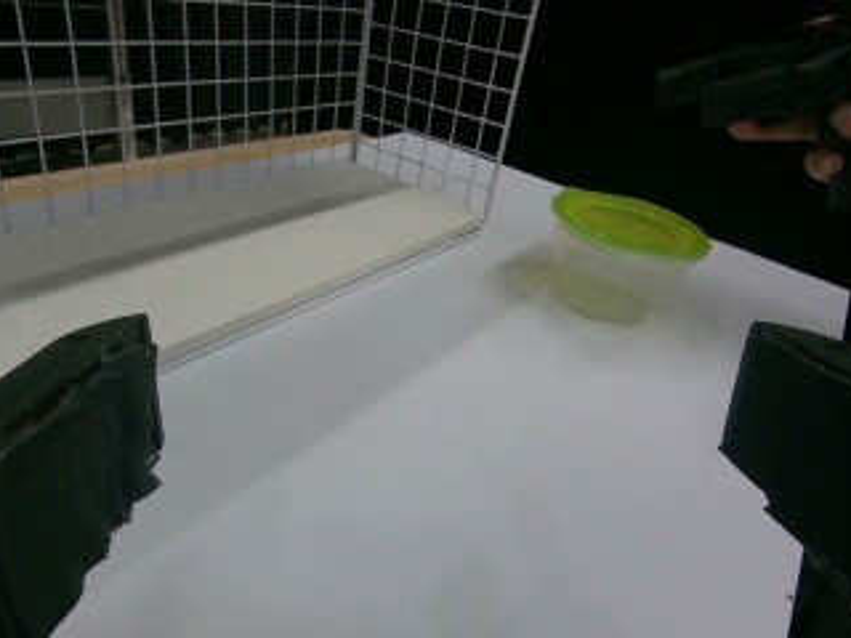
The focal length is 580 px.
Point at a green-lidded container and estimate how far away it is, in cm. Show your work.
Pixel: (628, 245)
Endpoints: (555, 248), (683, 270)
Span in the image = √((683 - 555)² + (270 - 248)²) = 130 px
Physical span ≈ 7.9 cm
Depth = focal length · physical span / span in the image = 580 · 7.9 / 130 = 35.2 cm
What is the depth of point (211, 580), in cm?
19.7
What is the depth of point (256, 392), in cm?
28.2
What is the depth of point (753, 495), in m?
0.272
